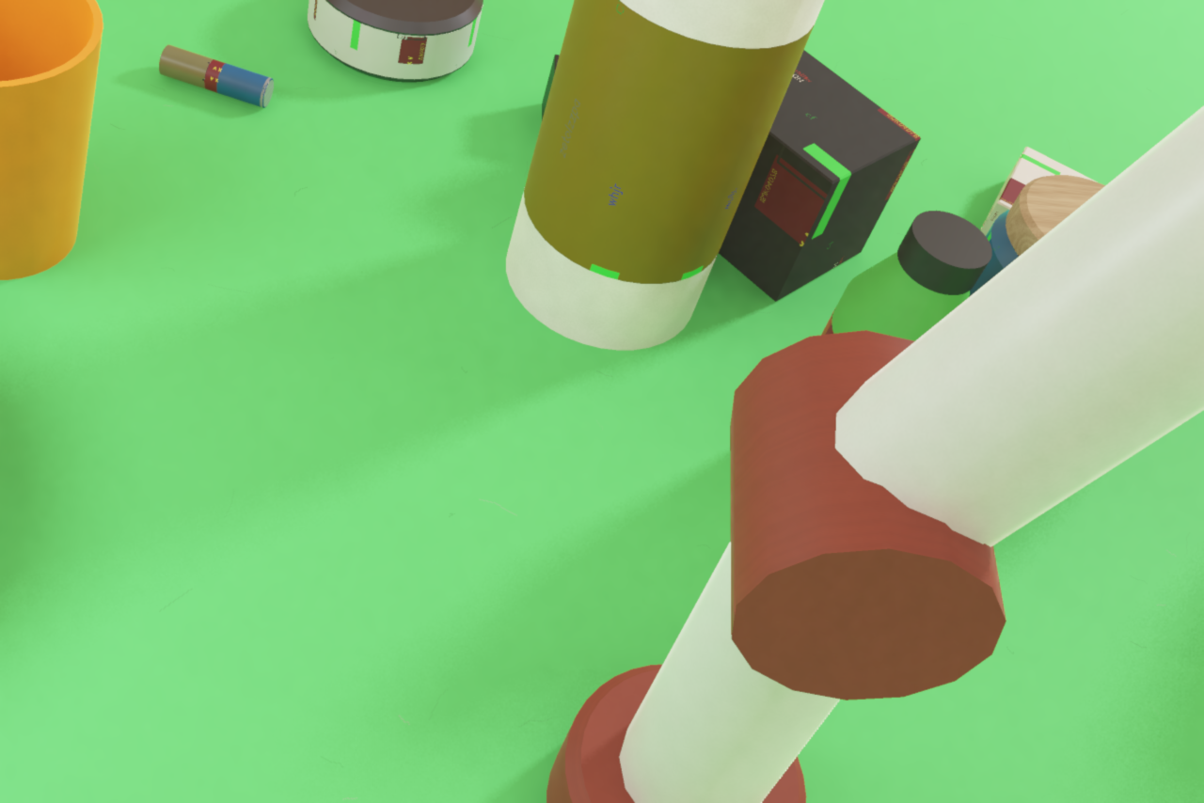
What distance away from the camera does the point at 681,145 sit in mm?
491

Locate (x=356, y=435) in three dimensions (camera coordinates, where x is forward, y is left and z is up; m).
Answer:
(0.506, 0.093, -0.013)

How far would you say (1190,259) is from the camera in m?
0.23

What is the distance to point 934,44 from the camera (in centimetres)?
82.0

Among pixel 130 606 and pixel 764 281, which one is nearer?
pixel 130 606

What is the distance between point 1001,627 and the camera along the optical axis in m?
0.29

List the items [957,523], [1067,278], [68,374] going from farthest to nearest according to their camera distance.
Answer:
[68,374] → [957,523] → [1067,278]

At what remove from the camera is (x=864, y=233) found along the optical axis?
2.113ft

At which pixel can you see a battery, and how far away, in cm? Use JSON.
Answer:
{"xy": [215, 76], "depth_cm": 60.9}

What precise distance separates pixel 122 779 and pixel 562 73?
29.2cm

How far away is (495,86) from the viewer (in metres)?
0.68

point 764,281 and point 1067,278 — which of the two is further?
point 764,281

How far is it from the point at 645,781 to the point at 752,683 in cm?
7.3

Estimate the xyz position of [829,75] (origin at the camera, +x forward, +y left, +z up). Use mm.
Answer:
(623, -107, 153)

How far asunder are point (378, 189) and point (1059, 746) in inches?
14.50

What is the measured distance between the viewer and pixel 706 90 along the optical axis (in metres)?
0.47

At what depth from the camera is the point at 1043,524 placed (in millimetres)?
567

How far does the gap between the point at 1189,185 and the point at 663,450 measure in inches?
12.74
